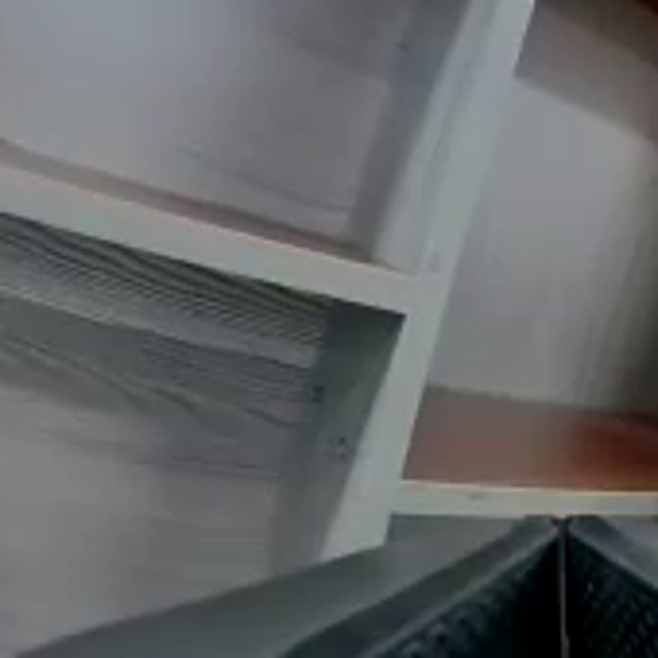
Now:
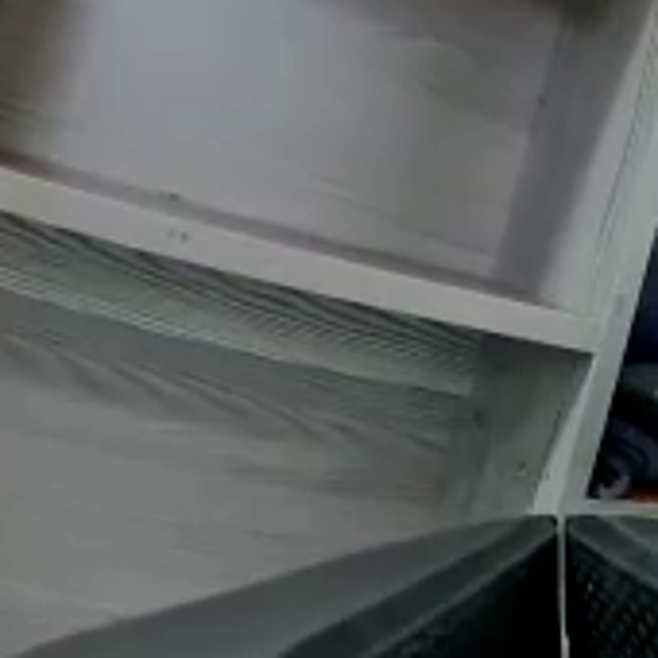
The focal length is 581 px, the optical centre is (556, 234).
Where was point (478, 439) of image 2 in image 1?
[314, 412]
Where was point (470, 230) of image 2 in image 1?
[318, 185]
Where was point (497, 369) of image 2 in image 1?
[336, 337]
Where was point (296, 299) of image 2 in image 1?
[123, 256]
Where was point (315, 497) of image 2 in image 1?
[152, 472]
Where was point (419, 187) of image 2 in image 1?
[265, 138]
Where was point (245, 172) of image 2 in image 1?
[78, 116]
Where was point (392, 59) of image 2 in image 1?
out of view
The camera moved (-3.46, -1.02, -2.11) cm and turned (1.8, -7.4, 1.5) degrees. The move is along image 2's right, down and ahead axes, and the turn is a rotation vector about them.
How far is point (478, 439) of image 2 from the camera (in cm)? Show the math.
In image 1: (314, 412)
Lens distortion: too large to triangulate
Estimated depth ~ 27.7 cm
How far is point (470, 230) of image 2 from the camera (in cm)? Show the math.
In image 1: (318, 185)
Lens distortion: too large to triangulate
Estimated depth ~ 31.4 cm
